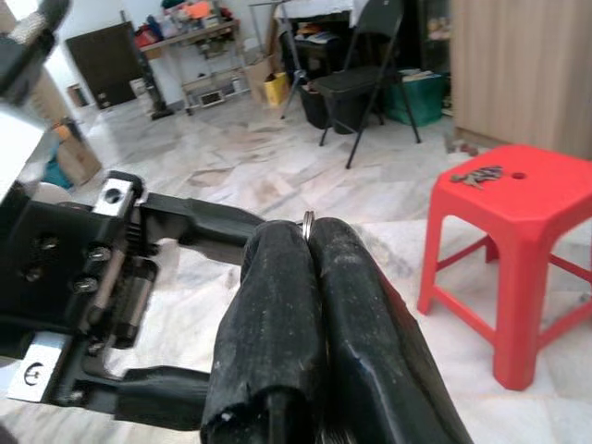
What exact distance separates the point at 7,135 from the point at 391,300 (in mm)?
99

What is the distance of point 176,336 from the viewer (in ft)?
3.641

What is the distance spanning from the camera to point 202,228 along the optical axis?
14.6cm

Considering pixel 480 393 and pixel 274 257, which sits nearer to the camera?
pixel 274 257

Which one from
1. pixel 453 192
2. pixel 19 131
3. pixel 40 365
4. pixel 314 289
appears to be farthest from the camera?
pixel 453 192

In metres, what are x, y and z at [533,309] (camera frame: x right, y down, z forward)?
(0.493, 0.185, 0.766)

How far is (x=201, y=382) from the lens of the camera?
0.420 ft

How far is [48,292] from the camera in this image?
0.385 feet

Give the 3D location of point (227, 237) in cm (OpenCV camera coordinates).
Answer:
(-2.7, 0.7, 14.6)

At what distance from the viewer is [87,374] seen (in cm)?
12.1

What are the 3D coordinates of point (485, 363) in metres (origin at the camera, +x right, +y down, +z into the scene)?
(0.468, 0.355, 0.912)

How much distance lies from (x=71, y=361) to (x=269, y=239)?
0.296ft

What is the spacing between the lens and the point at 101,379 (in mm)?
123

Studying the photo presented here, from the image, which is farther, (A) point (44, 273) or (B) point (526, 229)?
(B) point (526, 229)

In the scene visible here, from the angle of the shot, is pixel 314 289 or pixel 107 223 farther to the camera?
pixel 107 223

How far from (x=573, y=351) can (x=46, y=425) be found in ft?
4.444

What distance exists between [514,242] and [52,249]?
0.786m

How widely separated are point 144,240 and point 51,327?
4.8cm

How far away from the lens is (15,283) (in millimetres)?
115

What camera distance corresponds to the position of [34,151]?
9.9 centimetres

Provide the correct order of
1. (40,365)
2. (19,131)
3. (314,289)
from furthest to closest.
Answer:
(40,365)
(19,131)
(314,289)

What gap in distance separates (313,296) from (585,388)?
108.6cm

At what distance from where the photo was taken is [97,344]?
13.0 centimetres
